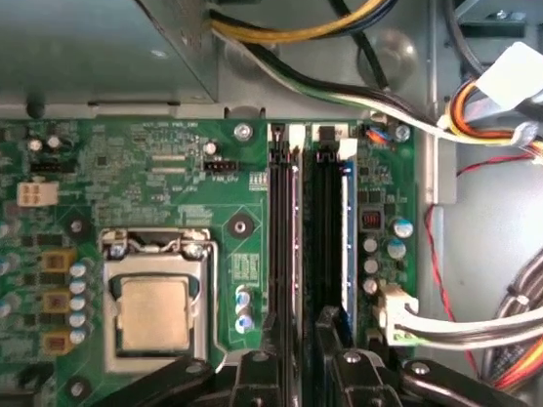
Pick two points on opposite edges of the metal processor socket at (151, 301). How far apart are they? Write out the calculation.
Real span ≈ 4.7 cm
Opposite edges: (103, 301), (207, 301)
Span in the image = 207 - 103 = 104 px
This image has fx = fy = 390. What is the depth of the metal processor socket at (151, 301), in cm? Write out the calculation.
Distance = focal length · real span / span in the image = 390 · 4.7 / 104 = 17.6 cm
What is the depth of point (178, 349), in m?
0.173
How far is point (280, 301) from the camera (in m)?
0.173
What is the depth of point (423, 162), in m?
0.189
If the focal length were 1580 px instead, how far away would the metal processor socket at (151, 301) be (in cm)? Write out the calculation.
Distance = focal length · real span / span in the image = 1580 · 4.7 / 104 = 71.4 cm
